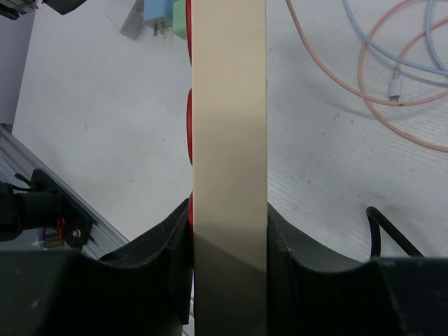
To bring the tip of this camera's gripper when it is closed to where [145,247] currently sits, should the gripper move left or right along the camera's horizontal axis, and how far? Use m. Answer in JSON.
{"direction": "left", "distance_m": 0.024}

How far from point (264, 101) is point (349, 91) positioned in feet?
0.605

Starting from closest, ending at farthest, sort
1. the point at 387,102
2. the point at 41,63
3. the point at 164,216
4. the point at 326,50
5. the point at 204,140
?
the point at 204,140 < the point at 387,102 < the point at 326,50 < the point at 164,216 < the point at 41,63

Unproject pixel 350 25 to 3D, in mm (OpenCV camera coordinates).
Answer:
(111, -135, 251)

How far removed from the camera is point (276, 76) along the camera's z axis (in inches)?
11.35

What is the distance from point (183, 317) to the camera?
107mm

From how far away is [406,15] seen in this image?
0.749ft

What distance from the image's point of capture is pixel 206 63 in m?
0.102

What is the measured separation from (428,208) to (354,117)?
9.8 cm

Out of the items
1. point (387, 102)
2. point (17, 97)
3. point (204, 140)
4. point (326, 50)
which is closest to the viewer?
point (204, 140)

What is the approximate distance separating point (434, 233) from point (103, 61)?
48.6 cm

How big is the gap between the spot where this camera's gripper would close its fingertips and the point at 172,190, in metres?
0.227

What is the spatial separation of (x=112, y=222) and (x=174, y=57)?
26.5 cm

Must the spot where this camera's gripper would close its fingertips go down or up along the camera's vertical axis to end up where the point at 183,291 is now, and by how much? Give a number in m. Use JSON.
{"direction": "down", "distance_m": 0.028}

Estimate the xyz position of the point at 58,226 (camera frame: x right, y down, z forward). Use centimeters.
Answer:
(-30.1, 9.5, 48.1)

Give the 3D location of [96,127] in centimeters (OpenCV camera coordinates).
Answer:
(-21.9, -7.3, 45.0)

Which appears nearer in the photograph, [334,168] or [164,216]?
[334,168]

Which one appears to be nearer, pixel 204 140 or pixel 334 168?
pixel 204 140

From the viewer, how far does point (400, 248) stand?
0.232 metres

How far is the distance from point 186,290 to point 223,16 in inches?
4.28

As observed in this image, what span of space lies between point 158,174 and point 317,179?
213 millimetres

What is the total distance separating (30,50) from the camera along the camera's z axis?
1.845 feet

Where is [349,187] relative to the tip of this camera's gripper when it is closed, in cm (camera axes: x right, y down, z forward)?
(11.1, -0.4, 10.3)

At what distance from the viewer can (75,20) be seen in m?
0.479

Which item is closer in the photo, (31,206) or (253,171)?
(253,171)

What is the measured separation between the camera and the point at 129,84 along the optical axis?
406 millimetres

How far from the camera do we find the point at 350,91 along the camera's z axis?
0.251 metres
